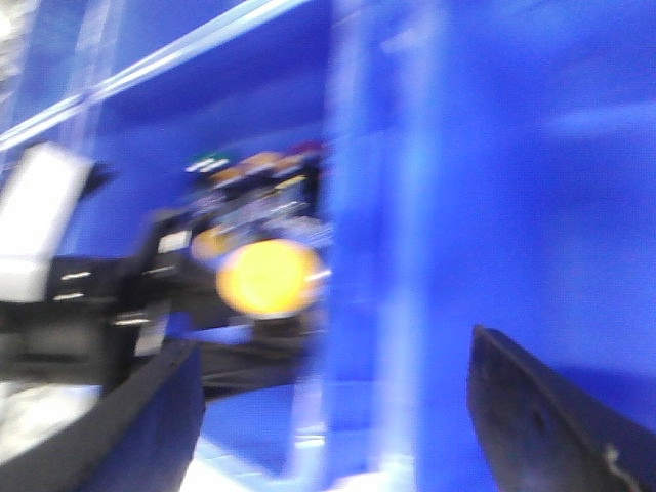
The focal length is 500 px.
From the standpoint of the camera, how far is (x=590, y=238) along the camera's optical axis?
0.318 m

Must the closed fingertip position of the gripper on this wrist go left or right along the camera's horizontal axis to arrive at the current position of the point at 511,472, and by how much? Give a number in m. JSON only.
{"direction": "right", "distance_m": 0.033}

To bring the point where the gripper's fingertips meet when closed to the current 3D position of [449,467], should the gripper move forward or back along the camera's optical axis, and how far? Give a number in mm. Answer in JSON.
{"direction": "forward", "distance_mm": 90}

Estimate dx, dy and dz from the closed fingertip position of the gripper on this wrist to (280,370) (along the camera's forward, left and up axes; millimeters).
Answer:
(126, 26, -34)

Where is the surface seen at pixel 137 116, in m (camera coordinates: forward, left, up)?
(0.541, 0.208, 0.127)

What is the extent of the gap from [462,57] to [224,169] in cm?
38.0

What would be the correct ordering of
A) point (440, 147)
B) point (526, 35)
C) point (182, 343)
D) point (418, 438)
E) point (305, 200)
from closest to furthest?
1. point (182, 343)
2. point (418, 438)
3. point (440, 147)
4. point (526, 35)
5. point (305, 200)

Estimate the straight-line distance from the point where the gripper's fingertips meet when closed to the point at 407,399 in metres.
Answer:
0.100

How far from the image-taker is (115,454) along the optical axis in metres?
0.075

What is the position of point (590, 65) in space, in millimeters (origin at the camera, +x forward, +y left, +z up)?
(337, -172, 113)

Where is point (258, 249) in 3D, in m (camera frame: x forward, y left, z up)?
(0.205, 0.030, -0.006)

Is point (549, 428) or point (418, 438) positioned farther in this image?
point (418, 438)

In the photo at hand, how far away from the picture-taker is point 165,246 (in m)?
0.251

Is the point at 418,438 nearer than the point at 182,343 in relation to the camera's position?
No

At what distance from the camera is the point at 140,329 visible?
246 mm

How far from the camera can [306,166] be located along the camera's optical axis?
1.564 ft

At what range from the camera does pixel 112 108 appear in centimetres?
53.0

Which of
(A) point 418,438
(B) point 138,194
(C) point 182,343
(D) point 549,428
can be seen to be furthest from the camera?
(B) point 138,194

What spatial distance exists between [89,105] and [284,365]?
0.427 meters

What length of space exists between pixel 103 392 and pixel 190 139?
398 mm

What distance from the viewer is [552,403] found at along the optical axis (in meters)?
0.082

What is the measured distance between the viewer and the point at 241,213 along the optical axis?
529 mm

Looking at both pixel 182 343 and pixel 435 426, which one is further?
pixel 435 426

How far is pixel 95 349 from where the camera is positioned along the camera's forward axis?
0.233 m

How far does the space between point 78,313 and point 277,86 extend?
285 millimetres

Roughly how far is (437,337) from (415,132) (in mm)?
90

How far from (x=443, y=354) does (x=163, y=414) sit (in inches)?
5.68
